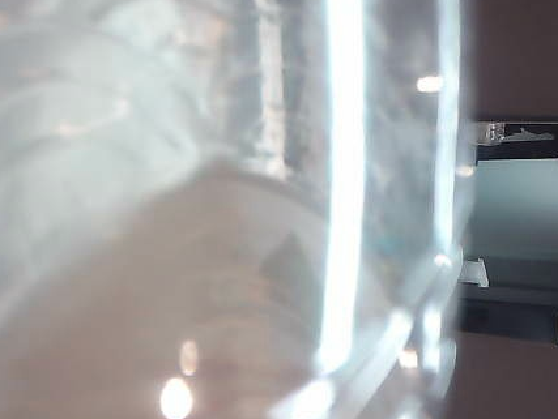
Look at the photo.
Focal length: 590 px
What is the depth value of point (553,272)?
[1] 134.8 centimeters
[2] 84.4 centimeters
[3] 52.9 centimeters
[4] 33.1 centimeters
3
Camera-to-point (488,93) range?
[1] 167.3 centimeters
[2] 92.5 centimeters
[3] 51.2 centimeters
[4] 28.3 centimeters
3
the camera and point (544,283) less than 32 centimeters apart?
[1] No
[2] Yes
1
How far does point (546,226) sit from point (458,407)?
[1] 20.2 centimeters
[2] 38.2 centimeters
1
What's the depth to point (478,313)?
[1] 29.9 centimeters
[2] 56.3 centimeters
2
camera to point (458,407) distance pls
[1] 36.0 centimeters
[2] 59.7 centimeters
2
